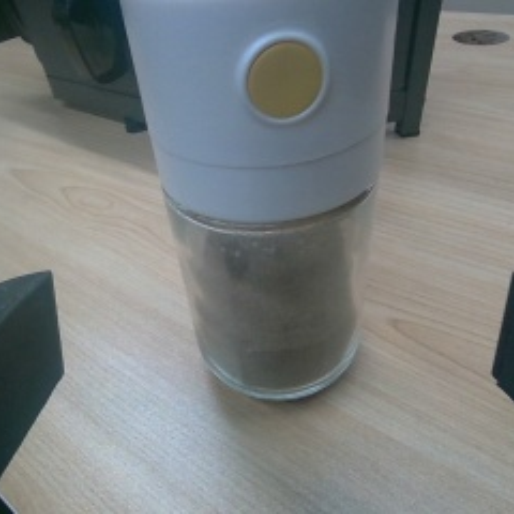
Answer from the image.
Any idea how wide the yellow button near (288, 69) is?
About 1.4 centimetres, judging by the image.

